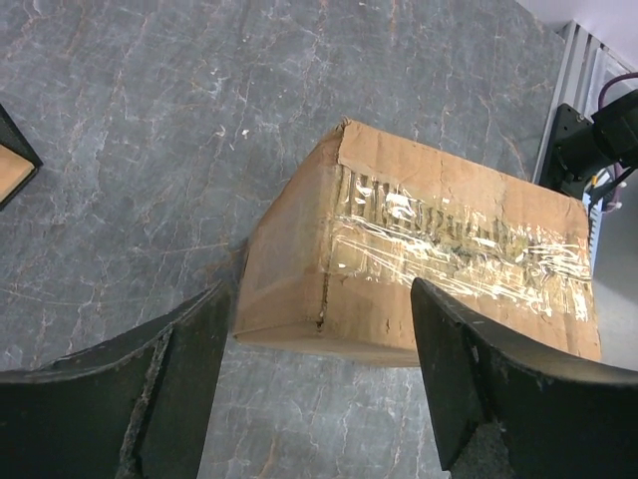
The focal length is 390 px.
[request] What's the camera's distance to the spot at 171,386 (mm)? Roughly is fine. Just the number.
[reply] 94
[request] Which is further off, the spot at 13,293 or the spot at 334,265?
[reply] spot at 13,293
[request] Is the gap between the camera and the spot at 225,86 smaller than 300 millimeters? Return a boolean.
[reply] false
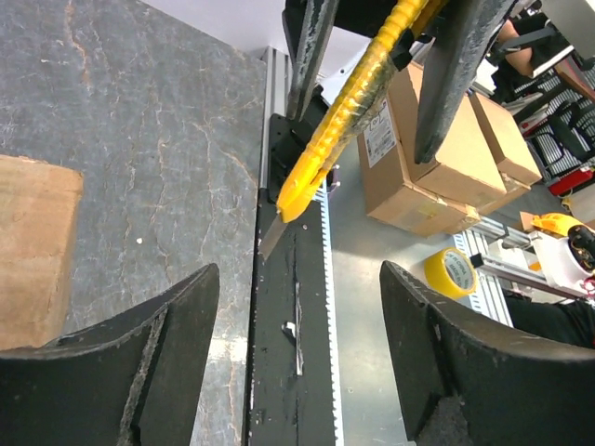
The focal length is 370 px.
[request] What's the camera's distance to the spot at 231,427 (mm)? Roughly is fine. Just the number.
[reply] 398
[request] Which is further off, the spot at 16,94 or the spot at 368,143?
[reply] spot at 368,143
[request] Is the gap between the camera and the spot at 551,150 smaller than 9000 millimeters? Return a boolean.
[reply] true
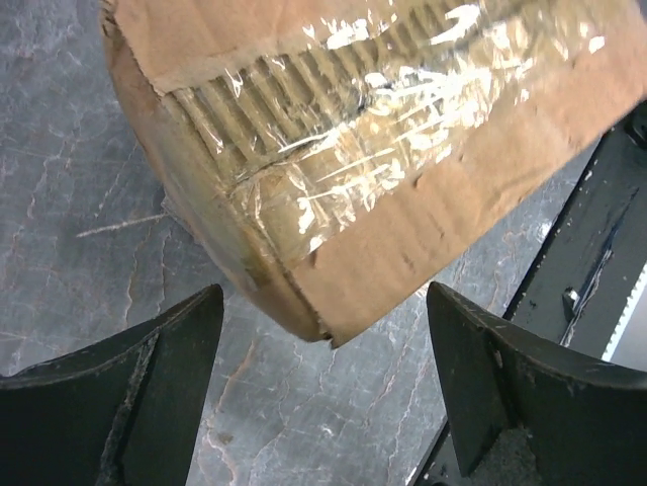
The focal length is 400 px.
[request] What's the camera's distance to the spot at 617,162 (mm)? Roughly is fine. Just the number.
[reply] 423
[request] Is the gap between the camera and the spot at 452,449 smaller than 260 millimeters? Return a boolean.
[reply] false
